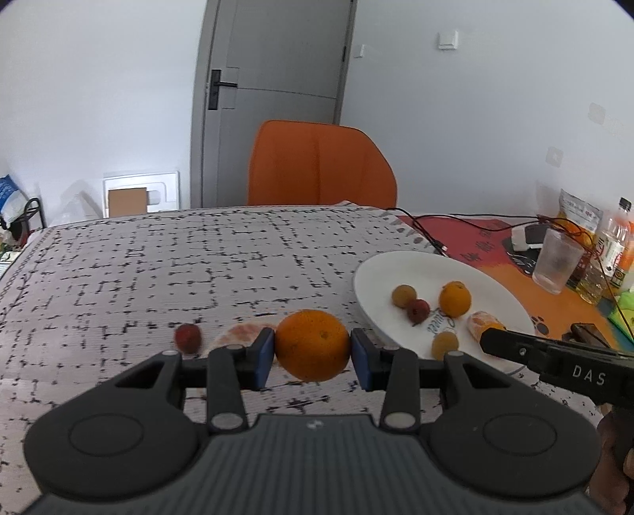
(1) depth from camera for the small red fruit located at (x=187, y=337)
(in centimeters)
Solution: It's roughly 21.6 cm from the lens.
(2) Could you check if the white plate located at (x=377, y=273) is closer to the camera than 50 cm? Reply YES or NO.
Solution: YES
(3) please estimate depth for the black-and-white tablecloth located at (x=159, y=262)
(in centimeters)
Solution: I'd say 32.9 cm.
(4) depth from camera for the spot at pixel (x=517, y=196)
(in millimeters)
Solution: 740 mm or so.
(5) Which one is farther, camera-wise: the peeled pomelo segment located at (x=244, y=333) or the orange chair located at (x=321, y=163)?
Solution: It's the orange chair.
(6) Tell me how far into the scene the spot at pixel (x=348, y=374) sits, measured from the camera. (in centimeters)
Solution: Estimated at 22.9 cm.
